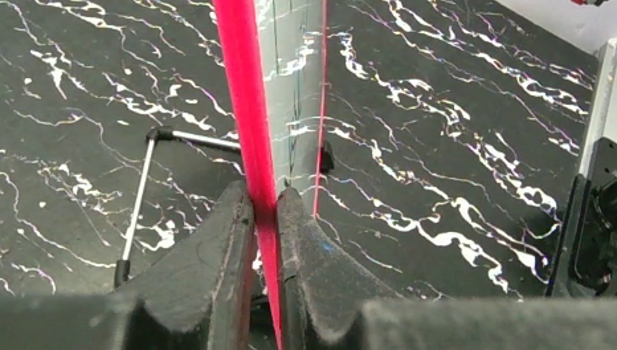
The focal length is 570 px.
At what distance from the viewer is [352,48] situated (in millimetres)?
640

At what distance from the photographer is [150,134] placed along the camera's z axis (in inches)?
19.94

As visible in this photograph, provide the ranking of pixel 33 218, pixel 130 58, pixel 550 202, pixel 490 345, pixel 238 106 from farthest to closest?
pixel 550 202 > pixel 130 58 > pixel 33 218 > pixel 238 106 > pixel 490 345

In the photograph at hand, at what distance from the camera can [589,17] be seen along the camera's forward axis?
0.769 m

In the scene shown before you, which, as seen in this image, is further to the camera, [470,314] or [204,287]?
[204,287]

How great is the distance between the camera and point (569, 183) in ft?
2.090

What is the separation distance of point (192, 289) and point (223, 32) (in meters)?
0.040

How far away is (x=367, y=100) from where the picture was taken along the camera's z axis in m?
0.608

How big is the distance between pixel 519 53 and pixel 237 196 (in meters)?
0.676

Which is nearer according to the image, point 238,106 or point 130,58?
point 238,106

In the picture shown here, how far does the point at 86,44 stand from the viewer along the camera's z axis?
1.759 feet

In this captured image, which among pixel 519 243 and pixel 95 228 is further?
pixel 519 243

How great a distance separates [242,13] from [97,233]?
0.404 meters

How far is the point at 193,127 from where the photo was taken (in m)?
0.527

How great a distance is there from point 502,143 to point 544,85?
0.128 m

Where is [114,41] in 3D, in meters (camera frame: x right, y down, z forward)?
(-0.192, -0.132, 0.547)

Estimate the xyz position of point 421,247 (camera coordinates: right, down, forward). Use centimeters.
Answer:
(10.2, 6.5, 53.9)

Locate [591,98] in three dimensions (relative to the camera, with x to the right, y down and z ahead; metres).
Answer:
(0.347, -0.095, 0.720)

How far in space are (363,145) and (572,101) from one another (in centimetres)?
30.2

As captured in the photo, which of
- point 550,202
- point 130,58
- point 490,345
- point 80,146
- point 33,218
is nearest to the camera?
point 490,345

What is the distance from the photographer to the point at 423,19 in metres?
0.701

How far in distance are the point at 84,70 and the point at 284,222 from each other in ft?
1.534

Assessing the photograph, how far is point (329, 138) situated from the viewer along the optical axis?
22.36 inches
